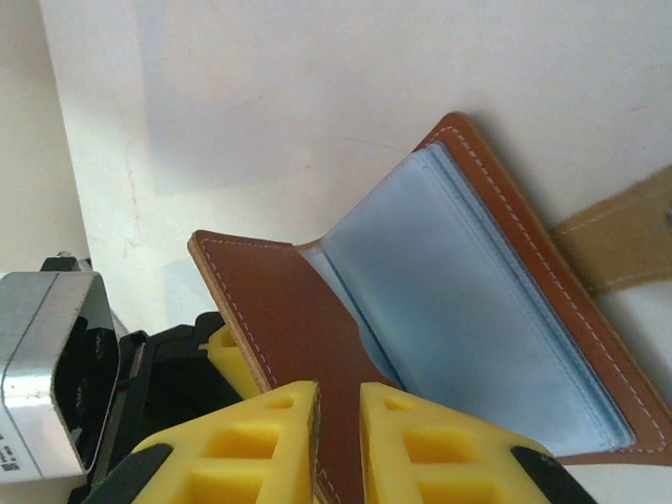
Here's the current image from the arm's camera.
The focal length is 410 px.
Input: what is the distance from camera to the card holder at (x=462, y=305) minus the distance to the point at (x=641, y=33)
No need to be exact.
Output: 36 mm.
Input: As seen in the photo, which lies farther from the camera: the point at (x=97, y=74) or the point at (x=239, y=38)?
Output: The point at (x=97, y=74).
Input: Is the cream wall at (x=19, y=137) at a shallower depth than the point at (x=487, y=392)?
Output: No.
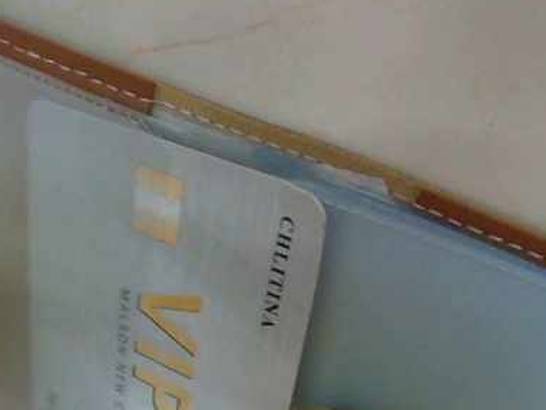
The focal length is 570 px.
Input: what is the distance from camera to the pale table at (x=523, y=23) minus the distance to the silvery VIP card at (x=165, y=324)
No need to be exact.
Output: -29 mm.
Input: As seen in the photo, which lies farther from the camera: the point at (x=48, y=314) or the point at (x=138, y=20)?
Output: The point at (x=48, y=314).
